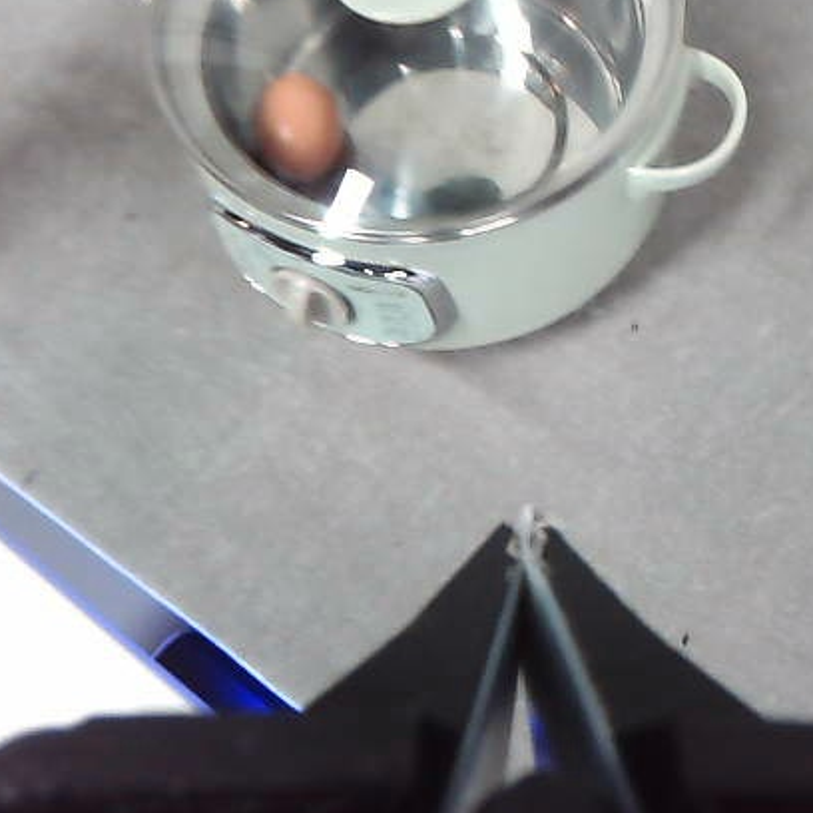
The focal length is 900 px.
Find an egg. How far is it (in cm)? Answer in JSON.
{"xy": [297, 128], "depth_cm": 43.9}
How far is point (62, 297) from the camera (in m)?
0.506
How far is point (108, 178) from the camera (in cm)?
53.2
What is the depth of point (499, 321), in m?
0.436
